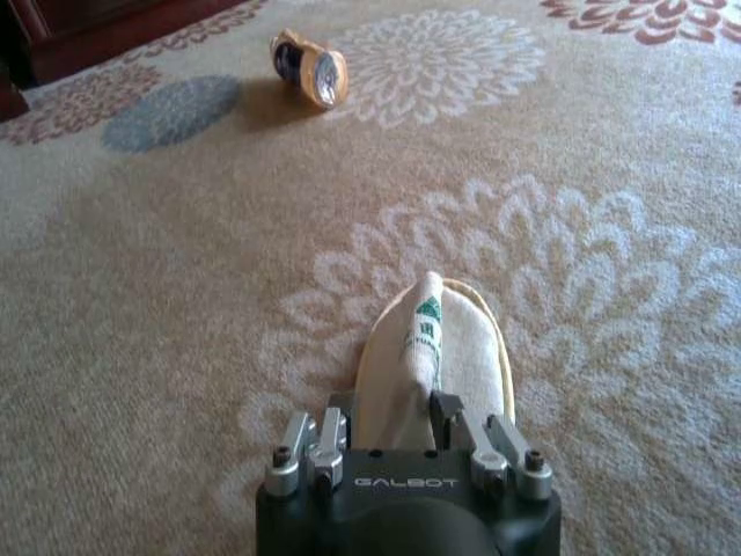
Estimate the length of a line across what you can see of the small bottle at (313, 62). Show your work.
Physical span ≈ 6.6 cm
Edge pixels: (296, 84), (324, 48)
Span in pixels = √((324 − 296)² + (84 − 48)²) = 46 px
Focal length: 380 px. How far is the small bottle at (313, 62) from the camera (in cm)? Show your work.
Depth = focal length × physical span ÷ span in pixels = 380 × 6.6 ÷ 46 = 54.5 cm
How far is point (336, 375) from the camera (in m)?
0.286
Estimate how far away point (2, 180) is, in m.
0.573
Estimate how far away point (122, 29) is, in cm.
94.6
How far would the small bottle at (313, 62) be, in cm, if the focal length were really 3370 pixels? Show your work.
Depth = focal length × physical span ÷ span in pixels = 3370 × 6.6 ÷ 46 = 483.5 cm
